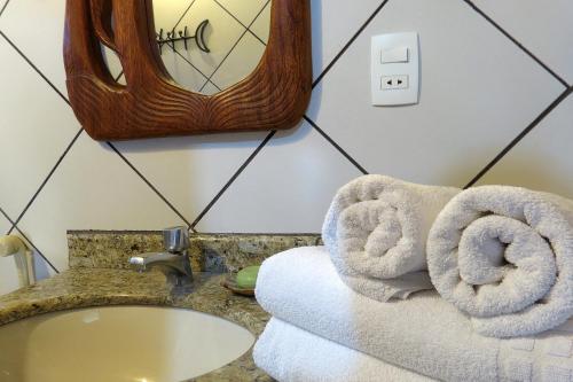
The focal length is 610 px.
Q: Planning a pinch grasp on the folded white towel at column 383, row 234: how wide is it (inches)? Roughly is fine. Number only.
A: 5
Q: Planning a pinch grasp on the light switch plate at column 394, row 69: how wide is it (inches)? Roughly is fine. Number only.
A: 3
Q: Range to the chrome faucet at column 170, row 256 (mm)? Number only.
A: 980
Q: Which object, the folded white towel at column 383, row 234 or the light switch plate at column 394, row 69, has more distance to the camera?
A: light switch plate
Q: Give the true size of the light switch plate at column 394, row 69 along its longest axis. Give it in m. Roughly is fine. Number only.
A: 0.11
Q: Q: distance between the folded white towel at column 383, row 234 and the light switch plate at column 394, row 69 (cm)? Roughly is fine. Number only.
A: 36
